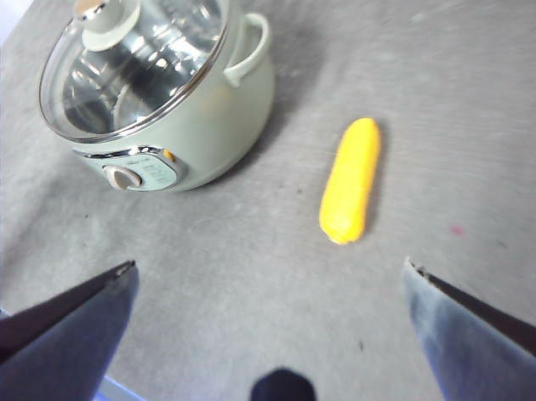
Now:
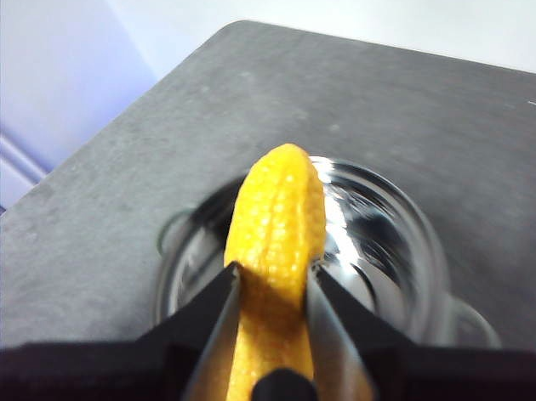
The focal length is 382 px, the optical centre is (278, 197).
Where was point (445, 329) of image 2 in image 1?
[244, 36]
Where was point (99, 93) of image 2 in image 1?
out of view
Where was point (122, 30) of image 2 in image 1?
out of view
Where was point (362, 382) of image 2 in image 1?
on the gripper
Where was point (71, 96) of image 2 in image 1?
out of view
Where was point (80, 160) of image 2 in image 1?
out of view
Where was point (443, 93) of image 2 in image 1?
out of view
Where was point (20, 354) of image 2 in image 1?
on the gripper
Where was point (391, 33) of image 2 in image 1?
out of view
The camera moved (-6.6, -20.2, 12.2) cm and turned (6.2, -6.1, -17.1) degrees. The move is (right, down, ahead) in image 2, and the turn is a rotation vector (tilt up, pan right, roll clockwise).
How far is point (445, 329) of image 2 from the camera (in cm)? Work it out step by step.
Match in image 1: (244, 36)
Lens distortion: small
Corrected for the turn = (244, 36) rotated by (-6.2, 6.1, 17.1) degrees = (326, 85)
Shift in y = 85 - 329 = -244 px
Pixels from centre = 85 - 197 = -112 px
Depth = (focal length * move down - pixels from centre * move ahead) / shift = (382 * (-20.2) - (-112) * 12.2) / (-244) = (-7716.4 - (-1366.4)) / (-244) = -6350 / (-244) = 26.0 cm
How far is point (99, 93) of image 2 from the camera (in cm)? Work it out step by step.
Match in image 1: out of view, so can't triangulate
Depth by eye ≈ 130.3 cm
